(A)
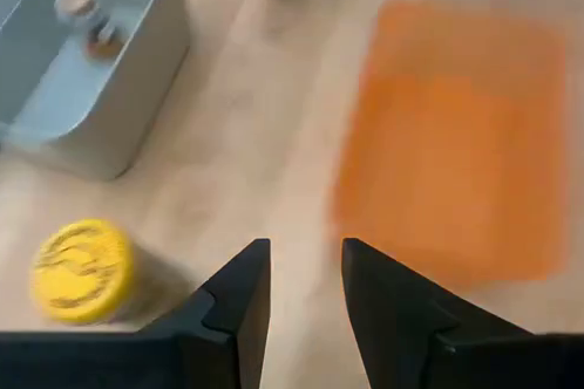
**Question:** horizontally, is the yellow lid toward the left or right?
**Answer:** Left

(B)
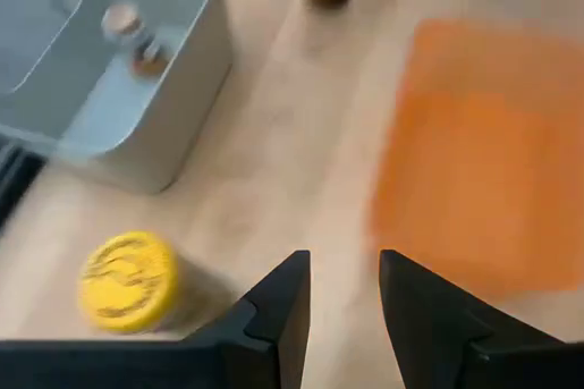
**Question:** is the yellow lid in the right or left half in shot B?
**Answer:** Left

